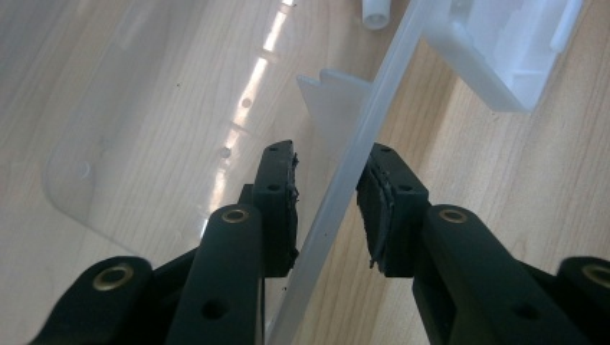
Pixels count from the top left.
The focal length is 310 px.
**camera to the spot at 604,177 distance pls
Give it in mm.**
Roughly 144 mm.

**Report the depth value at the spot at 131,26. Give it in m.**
Around 0.199 m.

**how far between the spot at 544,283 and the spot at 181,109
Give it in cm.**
About 18.1 cm apart.

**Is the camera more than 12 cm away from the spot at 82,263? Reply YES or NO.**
YES.

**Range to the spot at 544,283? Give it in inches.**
About 2.5 in.

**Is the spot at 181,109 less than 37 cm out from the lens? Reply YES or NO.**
YES.

